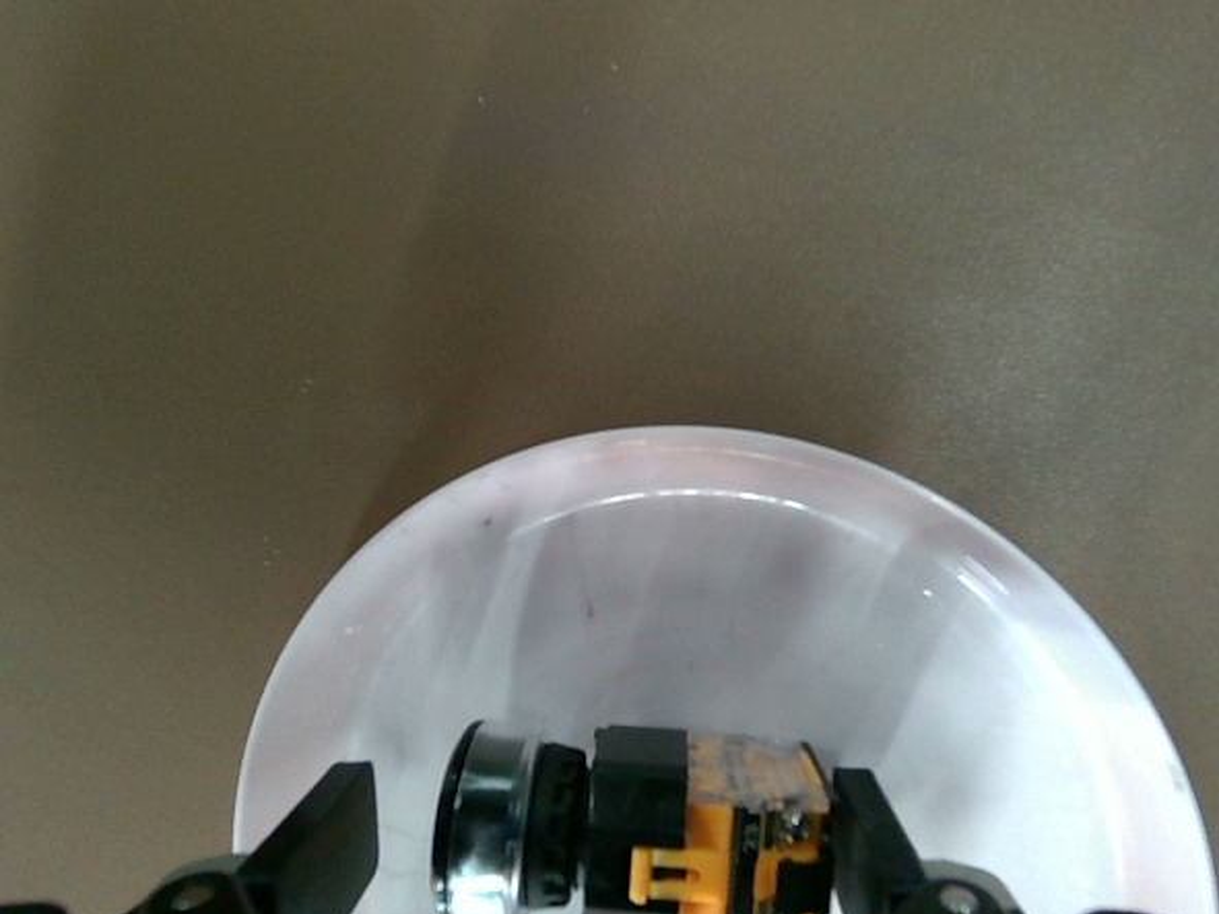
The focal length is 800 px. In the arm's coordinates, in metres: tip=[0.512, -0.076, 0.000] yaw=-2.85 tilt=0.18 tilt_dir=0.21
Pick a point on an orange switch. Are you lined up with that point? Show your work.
Orange switch: at (681, 846)
Where the gripper would land: (612, 789)
Error right in the picture ≈ 0.019 m
Error up in the picture ≈ 0.007 m (as if seen from straight overhead; perspective puts the point's pixel below the landing spot)
Picture right, in the arm's axes = (cos(yaw), sin(yaw)) = (cos(-2.85), sin(-2.85)) = (-0.958, -0.287)
Picture up, in the arm's axes = (-sin(yaw), cos(yaw)) = (0.287, -0.958)
Move = error right * picture right + error up * picture up = 0.019 * (-0.958, -0.287) + 0.007 * (0.287, -0.958) = (-0.016, -0.012) m
Target = tip + move = (0.512, -0.076) + (-0.016, -0.012) = (0.496, -0.088) m
Distance to move = sqrt((-0.016)^2 + (-0.012)^2) = 0.02000 m
Lined up (within 0.02 m)? 0.02000 >= 0.02, so no
